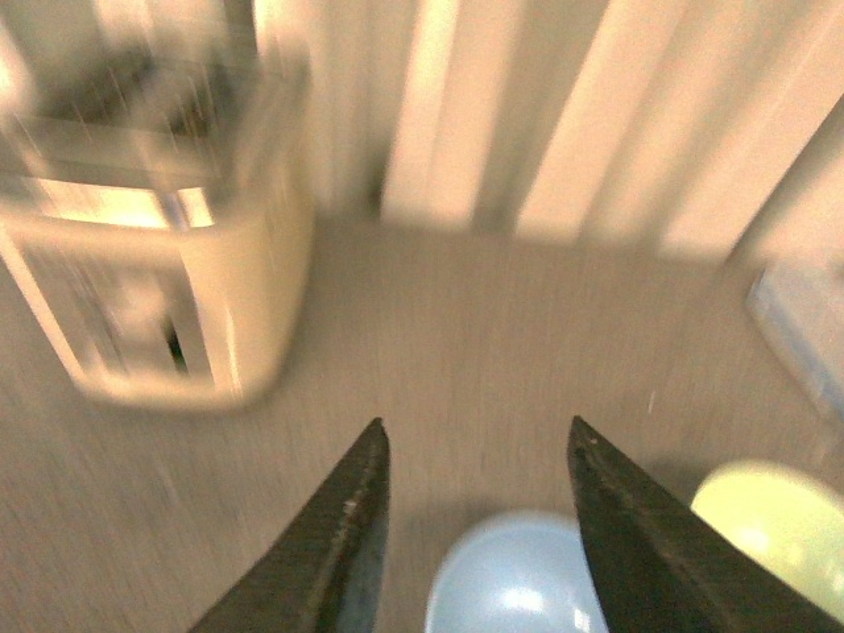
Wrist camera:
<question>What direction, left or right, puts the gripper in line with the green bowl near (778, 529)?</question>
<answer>right</answer>
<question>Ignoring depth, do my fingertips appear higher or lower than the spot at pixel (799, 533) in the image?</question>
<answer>higher</answer>
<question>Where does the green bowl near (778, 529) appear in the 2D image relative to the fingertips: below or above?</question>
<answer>below</answer>
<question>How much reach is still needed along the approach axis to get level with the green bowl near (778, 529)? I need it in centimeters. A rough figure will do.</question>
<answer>16</answer>
